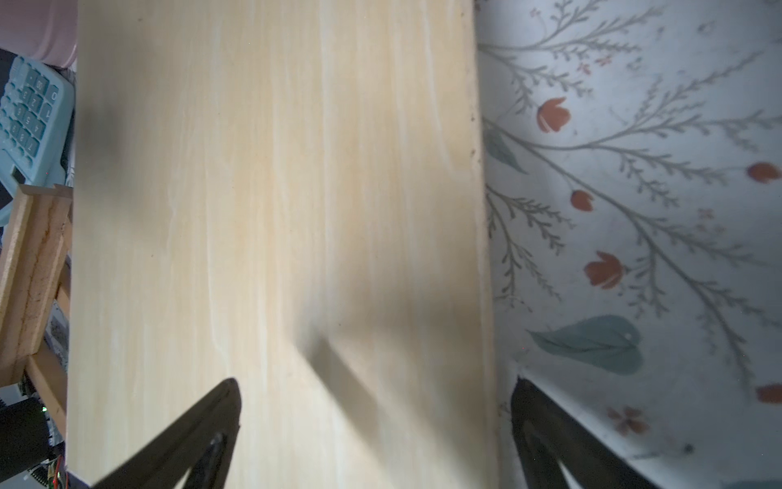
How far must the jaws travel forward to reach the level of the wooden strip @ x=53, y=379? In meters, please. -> 0.114 meters
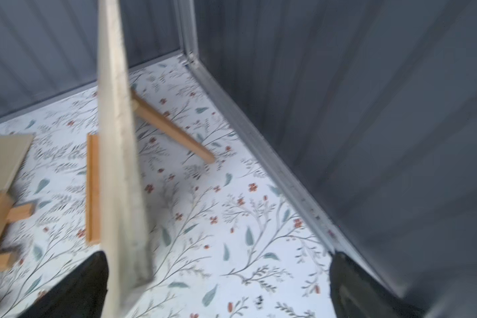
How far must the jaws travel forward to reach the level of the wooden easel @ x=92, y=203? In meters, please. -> 0.213 meters
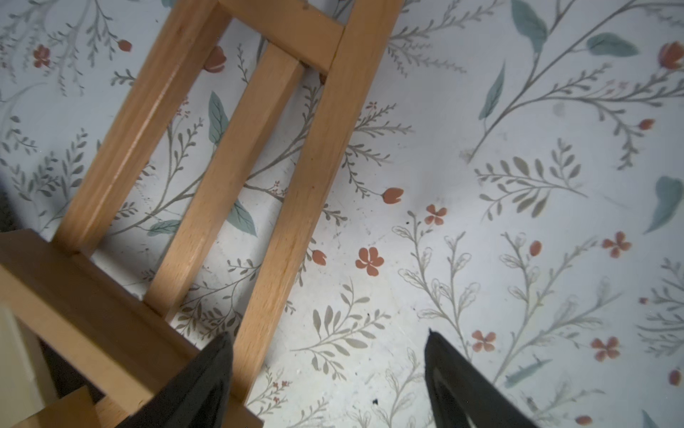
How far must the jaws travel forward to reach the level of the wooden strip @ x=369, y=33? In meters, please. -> 0.071 meters
